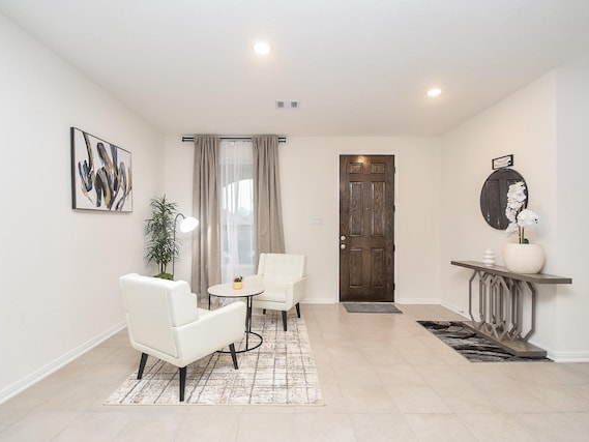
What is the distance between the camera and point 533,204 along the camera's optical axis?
2934 millimetres

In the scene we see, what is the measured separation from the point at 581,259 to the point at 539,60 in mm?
1826

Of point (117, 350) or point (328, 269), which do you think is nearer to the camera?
point (117, 350)

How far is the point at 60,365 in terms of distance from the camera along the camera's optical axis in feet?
8.21

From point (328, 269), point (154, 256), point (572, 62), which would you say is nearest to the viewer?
point (572, 62)

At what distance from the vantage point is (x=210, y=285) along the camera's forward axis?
4.57 metres

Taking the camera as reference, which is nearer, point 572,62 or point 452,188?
point 572,62

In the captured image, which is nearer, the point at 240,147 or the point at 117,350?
the point at 117,350

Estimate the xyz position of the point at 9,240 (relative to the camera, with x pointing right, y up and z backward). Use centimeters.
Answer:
(-204, -14, -207)

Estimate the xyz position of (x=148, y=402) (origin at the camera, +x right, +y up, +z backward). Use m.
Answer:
(-1.03, -1.28, -2.04)

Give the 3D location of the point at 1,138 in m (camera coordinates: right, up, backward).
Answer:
(-2.05, 0.58, -2.01)

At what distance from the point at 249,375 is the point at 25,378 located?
168 centimetres

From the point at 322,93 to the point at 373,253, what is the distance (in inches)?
106

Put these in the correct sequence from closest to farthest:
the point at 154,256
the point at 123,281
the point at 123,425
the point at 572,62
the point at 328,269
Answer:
the point at 123,425 → the point at 123,281 → the point at 572,62 → the point at 154,256 → the point at 328,269

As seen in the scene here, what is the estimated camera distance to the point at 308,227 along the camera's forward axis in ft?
15.7

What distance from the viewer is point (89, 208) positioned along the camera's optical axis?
2851 millimetres

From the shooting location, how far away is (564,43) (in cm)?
233

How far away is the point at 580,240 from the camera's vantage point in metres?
2.69

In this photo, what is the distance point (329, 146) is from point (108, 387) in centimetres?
412

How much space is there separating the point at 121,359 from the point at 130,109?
2.89 meters

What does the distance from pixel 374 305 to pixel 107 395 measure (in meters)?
3.62

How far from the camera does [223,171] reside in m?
4.70

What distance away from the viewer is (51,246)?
243 centimetres
